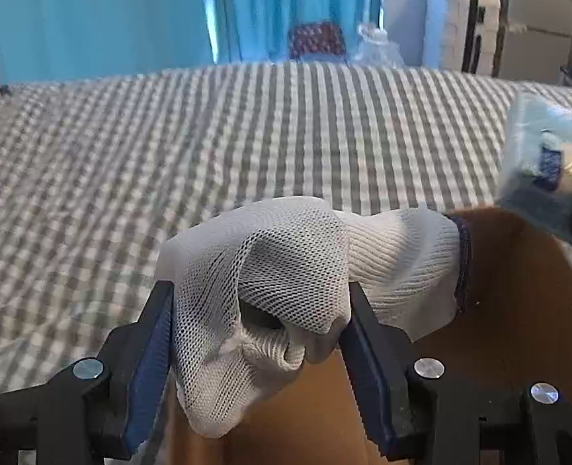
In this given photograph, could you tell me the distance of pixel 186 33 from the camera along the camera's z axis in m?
1.612

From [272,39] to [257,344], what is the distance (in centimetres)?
223.6

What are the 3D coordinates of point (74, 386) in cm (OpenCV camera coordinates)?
(-3.9, 3.1, 6.7)

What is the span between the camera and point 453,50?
60.06 inches

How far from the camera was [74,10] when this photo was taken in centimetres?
81.7

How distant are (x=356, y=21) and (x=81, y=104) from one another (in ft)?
6.123

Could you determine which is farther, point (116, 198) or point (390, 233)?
point (116, 198)

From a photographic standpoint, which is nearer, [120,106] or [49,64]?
[120,106]

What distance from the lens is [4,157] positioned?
417 mm

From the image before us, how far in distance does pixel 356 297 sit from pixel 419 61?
2.187 meters

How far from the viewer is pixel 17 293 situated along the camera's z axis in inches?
11.39

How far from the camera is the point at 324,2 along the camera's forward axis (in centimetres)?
191.7

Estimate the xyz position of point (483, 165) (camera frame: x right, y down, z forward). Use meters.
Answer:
(0.209, -0.065, 0.391)

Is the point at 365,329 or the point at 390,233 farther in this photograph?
the point at 390,233

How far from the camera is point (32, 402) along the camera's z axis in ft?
0.216

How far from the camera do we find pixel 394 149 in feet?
1.343

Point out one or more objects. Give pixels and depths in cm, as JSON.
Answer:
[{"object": "dark-edged cuff", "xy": [440, 267], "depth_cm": 11.4}]

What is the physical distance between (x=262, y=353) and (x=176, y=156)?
0.355 meters
